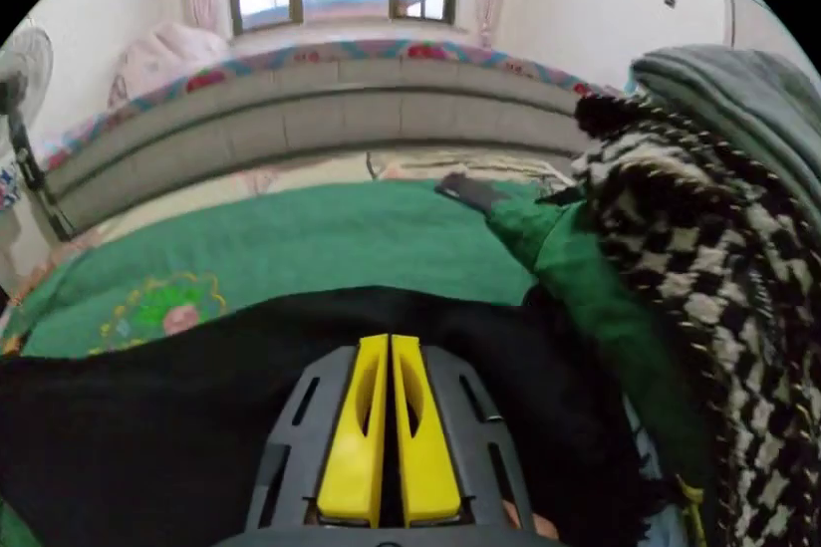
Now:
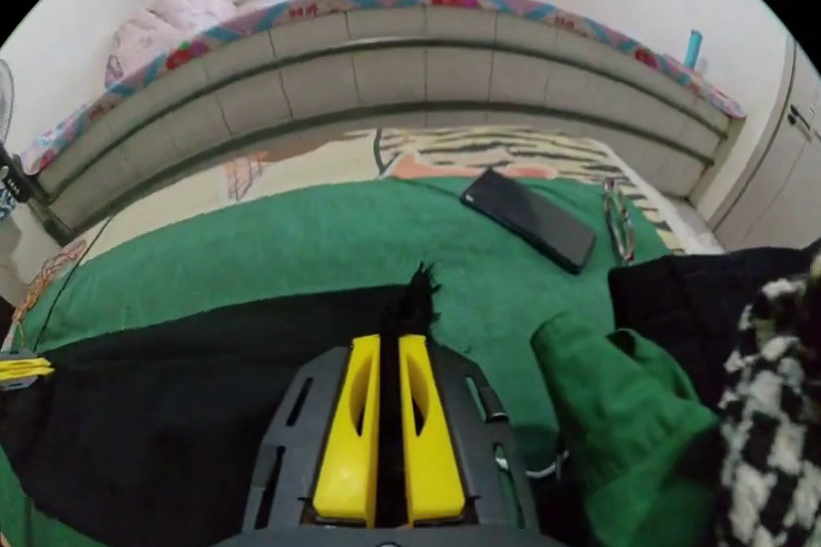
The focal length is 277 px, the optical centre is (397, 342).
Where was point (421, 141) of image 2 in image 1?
[401, 160]
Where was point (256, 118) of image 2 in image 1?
[257, 145]
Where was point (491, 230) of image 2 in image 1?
[457, 207]
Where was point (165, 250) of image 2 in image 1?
[198, 224]
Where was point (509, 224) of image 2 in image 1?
[469, 202]
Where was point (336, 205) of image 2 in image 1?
[345, 193]
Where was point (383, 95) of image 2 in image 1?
[364, 131]
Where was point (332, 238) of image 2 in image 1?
[346, 211]
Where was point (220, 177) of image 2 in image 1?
[238, 182]
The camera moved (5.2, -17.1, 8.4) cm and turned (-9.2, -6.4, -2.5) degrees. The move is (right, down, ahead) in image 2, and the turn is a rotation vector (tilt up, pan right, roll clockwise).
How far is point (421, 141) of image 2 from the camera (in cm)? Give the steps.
Match in image 1: (401, 160)
Lens distortion: too large to triangulate
Estimated depth ~ 44.9 cm
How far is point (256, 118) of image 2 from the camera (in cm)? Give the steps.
Match in image 1: (257, 145)
Lens distortion: too large to triangulate
Estimated depth ~ 68.4 cm
